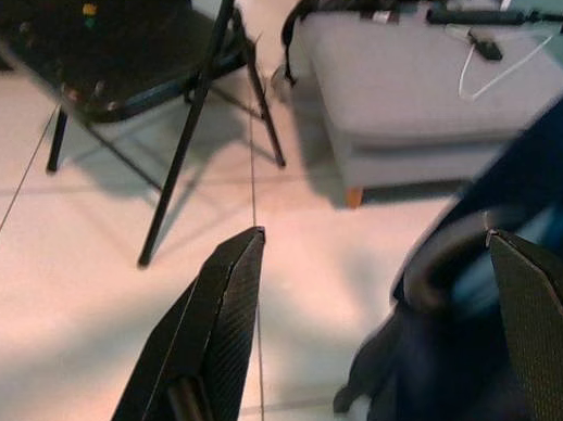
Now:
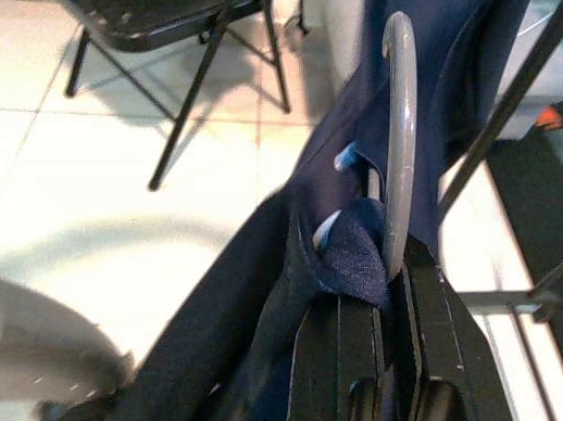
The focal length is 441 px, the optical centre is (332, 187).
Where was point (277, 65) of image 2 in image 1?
[267, 119]
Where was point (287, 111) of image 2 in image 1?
[282, 165]
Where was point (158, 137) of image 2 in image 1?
[145, 207]
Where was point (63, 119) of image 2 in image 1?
[46, 197]
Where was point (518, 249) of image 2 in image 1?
hidden
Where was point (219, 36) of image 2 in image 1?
[202, 96]
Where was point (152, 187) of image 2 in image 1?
[142, 263]
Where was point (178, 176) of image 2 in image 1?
[170, 249]
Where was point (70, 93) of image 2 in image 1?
[52, 169]
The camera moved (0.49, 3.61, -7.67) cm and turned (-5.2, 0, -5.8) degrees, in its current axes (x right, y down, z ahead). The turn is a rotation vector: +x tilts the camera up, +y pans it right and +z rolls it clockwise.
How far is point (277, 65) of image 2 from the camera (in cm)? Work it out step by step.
Same point in image 1: (267, 119)
Lens distortion: small
Without the rotation = (267, 119) rotated by (5.2, 0, 5.8) degrees = (275, 71)
Disparity in y = 71 - 65 = 6 px, too small to triangulate
Depth ~ 98.1 cm
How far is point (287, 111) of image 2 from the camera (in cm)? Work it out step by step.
Same point in image 1: (282, 165)
Lens distortion: small
Without the rotation = (282, 165) rotated by (5.2, 0, 5.8) degrees = (286, 120)
Disparity in y = 120 - 111 = 9 px, too small to triangulate
Depth ~ 112.9 cm
